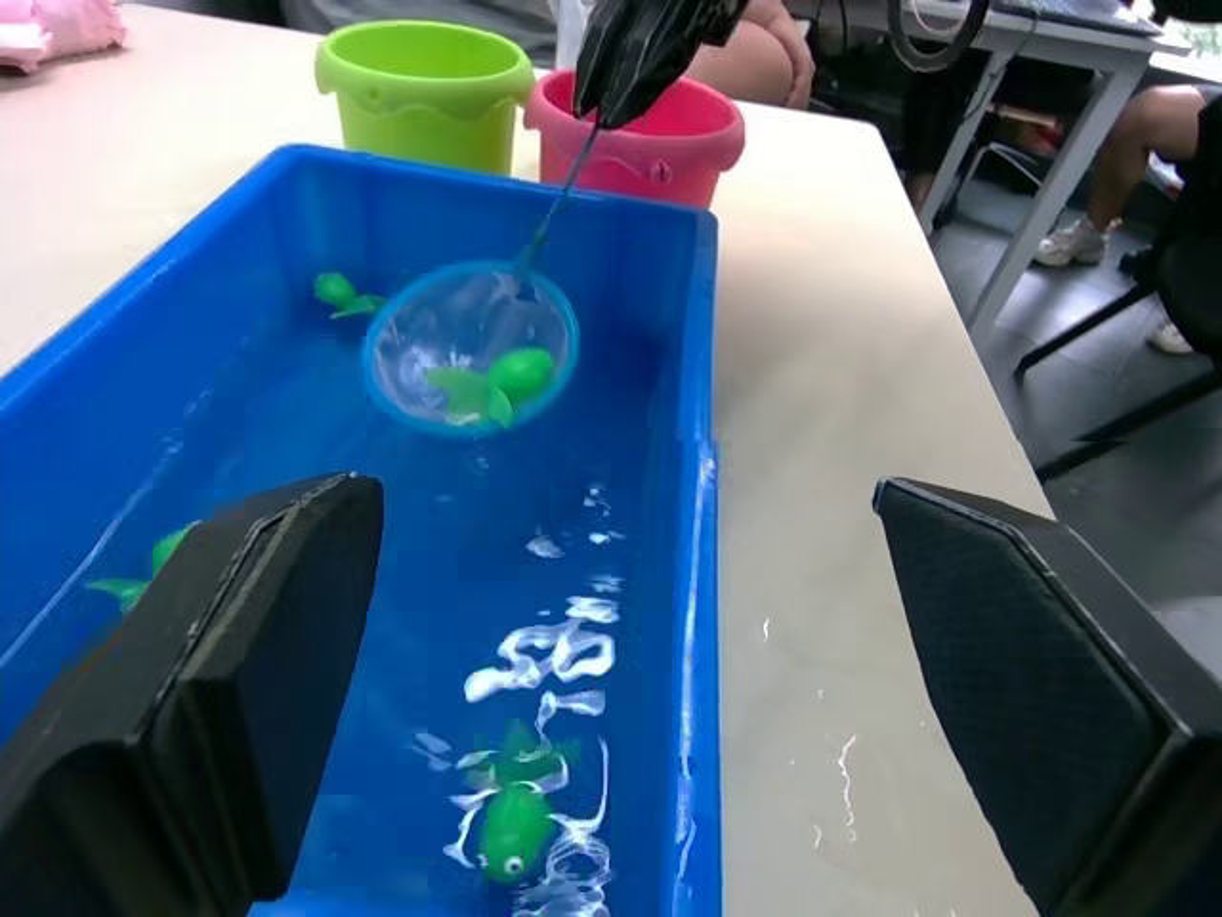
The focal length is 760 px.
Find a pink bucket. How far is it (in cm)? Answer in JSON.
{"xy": [673, 153], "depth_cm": 36.1}
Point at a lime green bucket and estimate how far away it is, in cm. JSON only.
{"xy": [426, 90], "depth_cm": 36.1}
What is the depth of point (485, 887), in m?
0.180
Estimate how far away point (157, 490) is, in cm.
24.9
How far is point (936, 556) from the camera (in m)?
0.087
